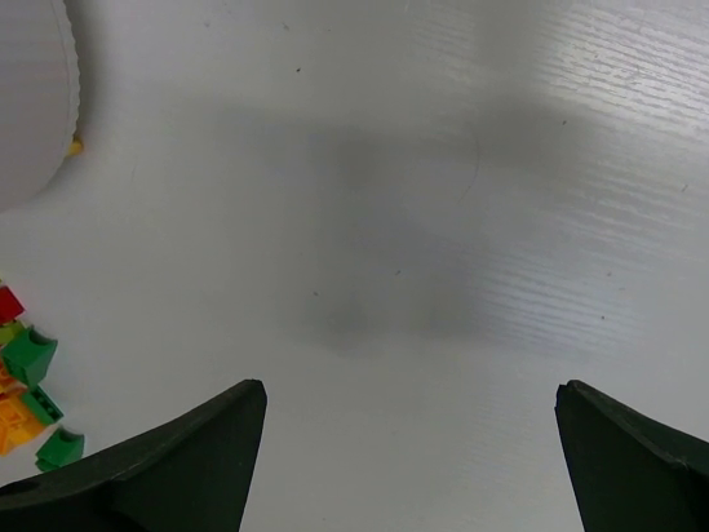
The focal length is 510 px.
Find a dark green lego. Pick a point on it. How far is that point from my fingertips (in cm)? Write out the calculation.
Where the fingertips would meet: pixel (409, 390), depth ≈ 14.9 cm
Dark green lego: pixel (29, 354), depth ≈ 26.9 cm
Ahead = object depth − fingertip depth = 26.9 − 14.9 = 12.0 cm
Right of the fingertips ≈ -20.6 cm
Down from the fingertips ≈ -0.1 cm
Distance = √(ahead² + right² + down²) = √(12.0² + (-20.6)² + (-0.1)²) = 23.8 cm
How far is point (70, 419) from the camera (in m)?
0.30
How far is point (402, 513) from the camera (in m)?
0.30
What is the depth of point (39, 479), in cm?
8.0
